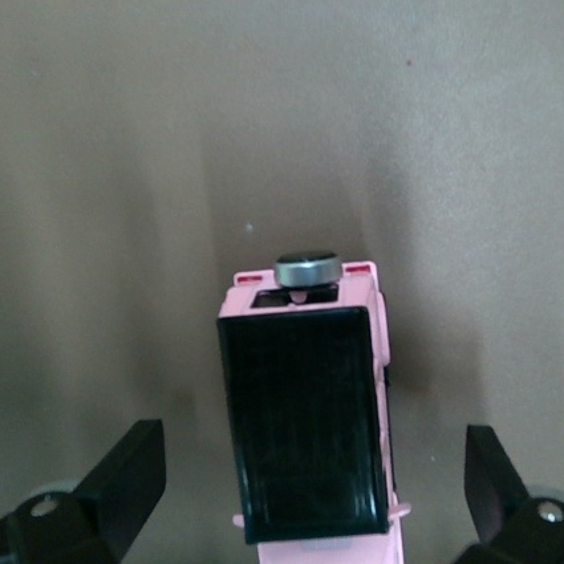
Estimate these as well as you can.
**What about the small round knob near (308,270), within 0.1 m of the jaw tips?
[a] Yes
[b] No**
a

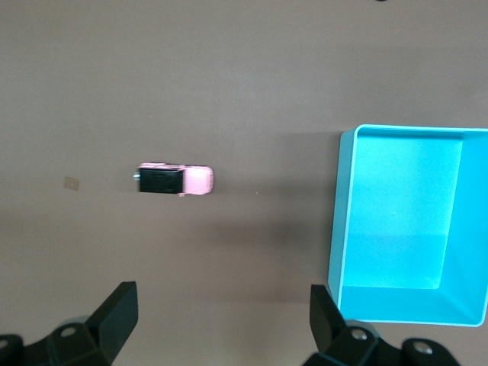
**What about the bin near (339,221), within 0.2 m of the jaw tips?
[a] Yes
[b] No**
b

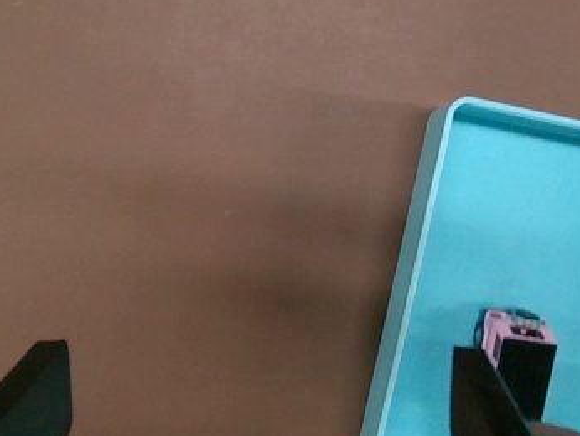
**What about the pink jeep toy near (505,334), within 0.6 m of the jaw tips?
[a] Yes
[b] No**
a

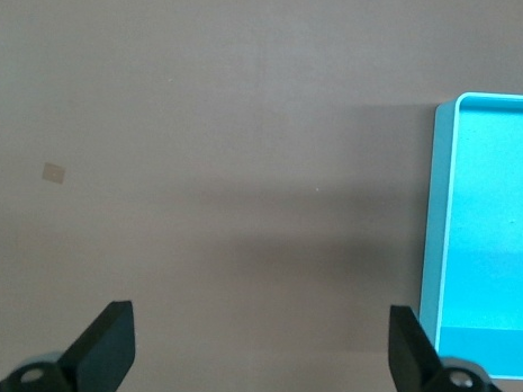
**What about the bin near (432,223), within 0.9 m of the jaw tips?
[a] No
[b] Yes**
b

